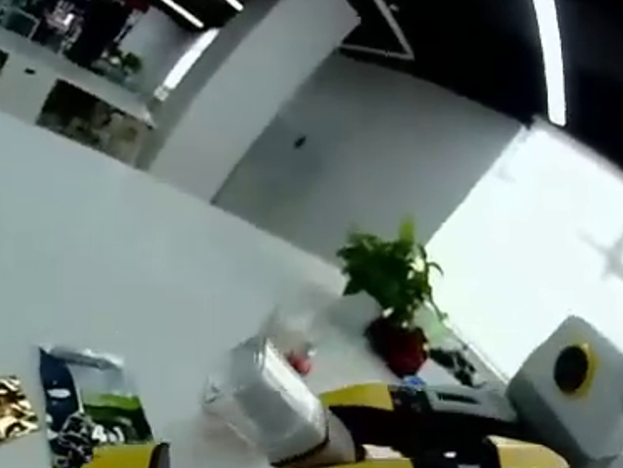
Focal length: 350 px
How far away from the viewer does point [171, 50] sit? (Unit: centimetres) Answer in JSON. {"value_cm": 477.6}
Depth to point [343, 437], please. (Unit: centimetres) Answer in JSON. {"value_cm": 12.1}
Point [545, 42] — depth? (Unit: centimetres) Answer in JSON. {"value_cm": 145.6}
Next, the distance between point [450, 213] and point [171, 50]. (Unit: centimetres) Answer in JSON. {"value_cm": 484.4}
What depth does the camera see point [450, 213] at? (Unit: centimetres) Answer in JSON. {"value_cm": 248.0}
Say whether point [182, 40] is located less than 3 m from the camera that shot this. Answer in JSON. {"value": false}
